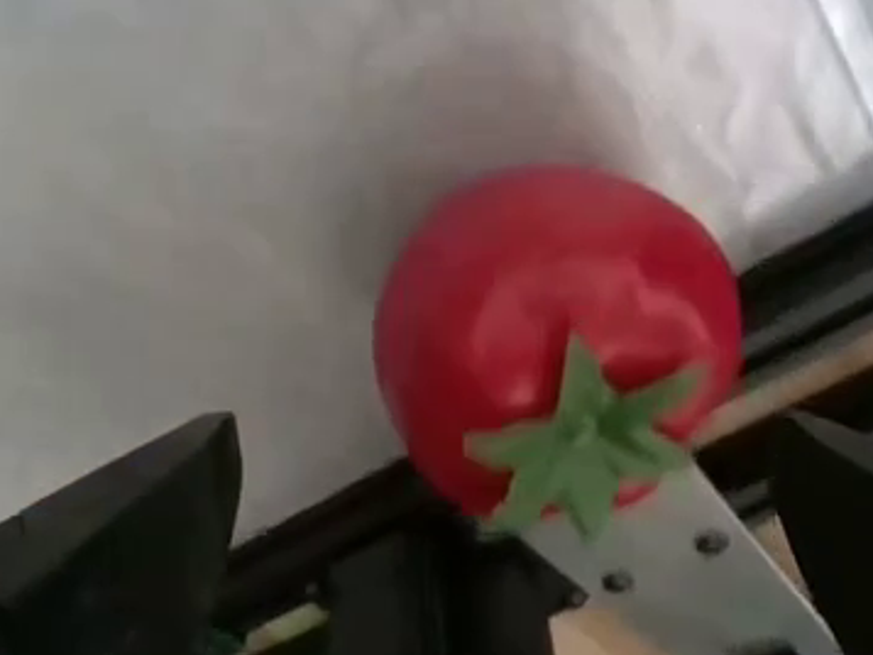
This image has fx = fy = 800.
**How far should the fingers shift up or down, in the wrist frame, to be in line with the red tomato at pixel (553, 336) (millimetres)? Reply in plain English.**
The gripper-frame vertical offset from the gripper line to the red tomato at pixel (553, 336) comes out to 6 millimetres up.

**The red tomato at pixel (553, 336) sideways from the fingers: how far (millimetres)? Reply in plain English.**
With respect to the gripper tips, the lateral displacement of the red tomato at pixel (553, 336) is 9 millimetres to the right.

